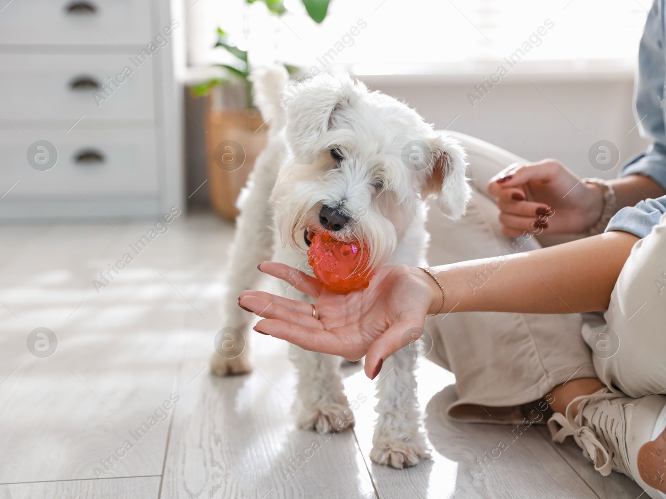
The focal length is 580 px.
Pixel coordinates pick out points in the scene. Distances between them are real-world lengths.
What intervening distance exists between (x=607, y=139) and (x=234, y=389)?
322cm

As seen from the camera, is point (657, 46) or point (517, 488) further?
point (657, 46)

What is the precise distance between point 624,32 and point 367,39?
1.54 meters

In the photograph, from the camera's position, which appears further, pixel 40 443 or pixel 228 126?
pixel 228 126

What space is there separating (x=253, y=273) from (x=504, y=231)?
62cm

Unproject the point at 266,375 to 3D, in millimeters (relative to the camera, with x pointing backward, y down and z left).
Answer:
(-1446, 313, 165)

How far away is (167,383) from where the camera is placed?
1360mm

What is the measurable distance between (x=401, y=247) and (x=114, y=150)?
241 cm

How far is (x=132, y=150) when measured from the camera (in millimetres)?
3098

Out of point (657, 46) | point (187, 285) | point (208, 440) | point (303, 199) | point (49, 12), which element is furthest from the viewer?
point (49, 12)

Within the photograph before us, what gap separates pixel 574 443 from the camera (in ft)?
3.71

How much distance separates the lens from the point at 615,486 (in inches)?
39.1

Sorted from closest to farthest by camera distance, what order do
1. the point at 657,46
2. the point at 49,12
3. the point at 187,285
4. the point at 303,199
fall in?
the point at 303,199, the point at 657,46, the point at 187,285, the point at 49,12

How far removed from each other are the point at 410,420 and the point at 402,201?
0.40 meters

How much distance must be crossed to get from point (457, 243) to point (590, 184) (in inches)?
13.0

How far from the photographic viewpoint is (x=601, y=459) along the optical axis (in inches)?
39.8

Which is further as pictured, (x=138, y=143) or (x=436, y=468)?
(x=138, y=143)

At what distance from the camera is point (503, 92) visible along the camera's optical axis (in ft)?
11.7

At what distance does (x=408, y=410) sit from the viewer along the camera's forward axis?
1.09 m

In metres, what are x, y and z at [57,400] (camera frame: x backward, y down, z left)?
(-1.26, 0.33, 0.60)

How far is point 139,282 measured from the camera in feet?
7.06

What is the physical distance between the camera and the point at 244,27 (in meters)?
3.30

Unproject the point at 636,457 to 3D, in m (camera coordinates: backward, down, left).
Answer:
(-0.91, 0.32, -0.47)
